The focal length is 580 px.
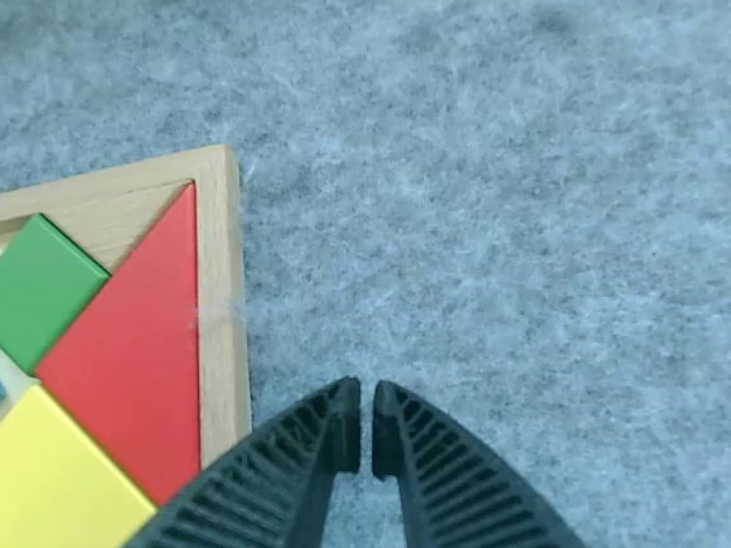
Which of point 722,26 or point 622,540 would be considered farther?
point 722,26

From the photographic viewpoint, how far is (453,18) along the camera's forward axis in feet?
0.581

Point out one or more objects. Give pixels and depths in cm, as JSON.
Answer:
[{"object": "red triangle", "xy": [142, 363], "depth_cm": 16.0}]

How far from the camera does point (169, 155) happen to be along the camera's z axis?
0.584 feet

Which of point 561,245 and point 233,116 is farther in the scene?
point 233,116

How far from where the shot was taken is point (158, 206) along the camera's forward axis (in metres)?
0.174

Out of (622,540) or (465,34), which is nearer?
(622,540)

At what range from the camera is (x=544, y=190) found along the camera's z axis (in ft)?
0.509

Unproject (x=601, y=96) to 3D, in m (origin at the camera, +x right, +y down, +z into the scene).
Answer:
(0.064, -0.048, 0.158)

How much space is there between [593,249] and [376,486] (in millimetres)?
81

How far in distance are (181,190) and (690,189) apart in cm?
13.8

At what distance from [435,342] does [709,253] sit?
0.071 meters

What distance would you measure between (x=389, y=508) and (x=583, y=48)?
0.134m

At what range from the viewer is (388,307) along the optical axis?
15.7 centimetres

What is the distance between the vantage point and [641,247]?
145 millimetres

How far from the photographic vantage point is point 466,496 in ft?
0.302

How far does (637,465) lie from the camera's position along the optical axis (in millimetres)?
132

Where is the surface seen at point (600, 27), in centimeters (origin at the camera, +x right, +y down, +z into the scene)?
(6.6, -6.9, 16.4)
